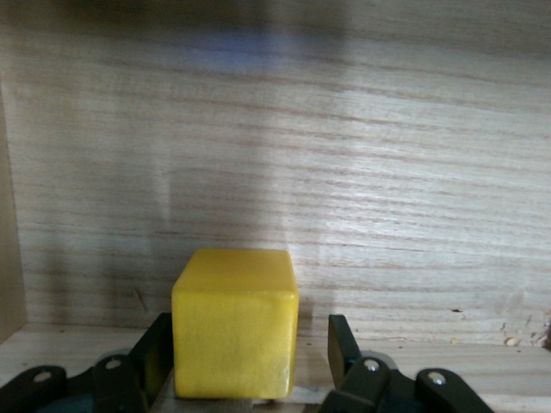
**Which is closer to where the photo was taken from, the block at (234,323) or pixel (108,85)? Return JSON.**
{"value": "block at (234,323)"}

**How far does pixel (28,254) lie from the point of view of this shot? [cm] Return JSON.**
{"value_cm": 16.8}

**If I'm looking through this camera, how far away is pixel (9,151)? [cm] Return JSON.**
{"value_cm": 15.7}

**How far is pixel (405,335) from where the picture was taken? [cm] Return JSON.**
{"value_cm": 18.6}

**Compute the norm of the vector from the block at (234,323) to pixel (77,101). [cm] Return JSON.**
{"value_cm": 12.4}

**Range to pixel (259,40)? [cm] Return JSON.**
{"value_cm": 15.2}

